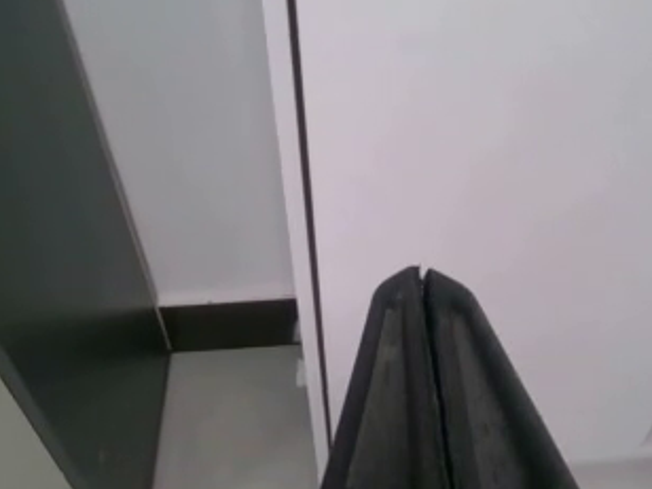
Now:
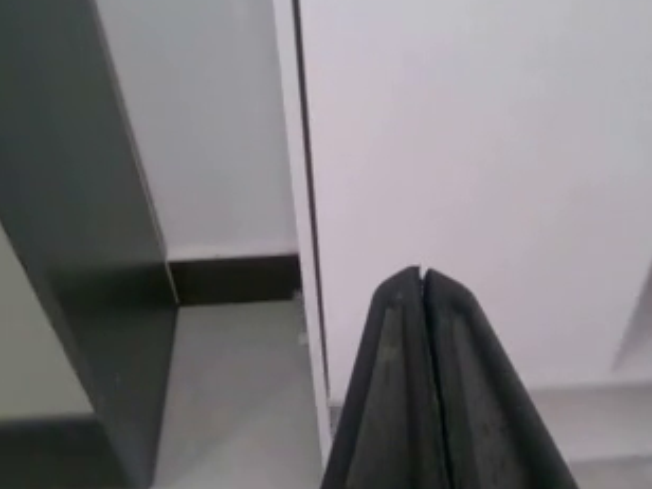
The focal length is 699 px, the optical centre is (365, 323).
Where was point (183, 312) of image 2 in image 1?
[175, 358]
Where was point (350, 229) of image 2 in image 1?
[356, 315]
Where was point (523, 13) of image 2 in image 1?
[564, 86]
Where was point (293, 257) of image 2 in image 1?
[290, 299]
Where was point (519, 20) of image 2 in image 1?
[559, 93]
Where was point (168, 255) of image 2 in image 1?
[158, 300]
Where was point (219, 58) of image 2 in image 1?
[210, 98]
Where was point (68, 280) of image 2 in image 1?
[40, 361]
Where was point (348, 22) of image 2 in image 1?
[355, 98]
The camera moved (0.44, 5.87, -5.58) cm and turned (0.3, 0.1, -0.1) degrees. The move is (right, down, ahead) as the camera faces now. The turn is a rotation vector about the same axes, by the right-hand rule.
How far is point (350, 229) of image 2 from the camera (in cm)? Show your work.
In image 1: (356, 315)
Lens distortion: small
Without the rotation = (356, 315) rotated by (-0.3, -0.1, 0.1) degrees = (355, 319)
Disparity in y = 319 − 229 = 90 px
Pixels from centre = 319 − 323 = -4 px
Depth = (focal length × move down − pixels from centre × move ahead) ÷ disparity = (699 × 5.87 − (-4) × (-5.58)) ÷ 90 = (4103.13 − 22.32) ÷ 90 = 4080.81 ÷ 90 = 45.3 cm
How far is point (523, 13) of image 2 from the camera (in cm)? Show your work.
In image 1: (564, 86)
Lens distortion: small
Without the rotation = (564, 86) rotated by (-0.3, -0.1, 0.1) degrees = (563, 91)
Disparity in y = 91 − 13 = 78 px
Pixels from centre = 91 − 323 = -232 px
Depth = (focal length × move down − pixels from centre × move ahead) ÷ disparity = (699 × 5.87 − (-232) × (-5.58)) ÷ 78 = (4103.13 − 1294.56) ÷ 78 = 2808.57 ÷ 78 = 36.0 cm
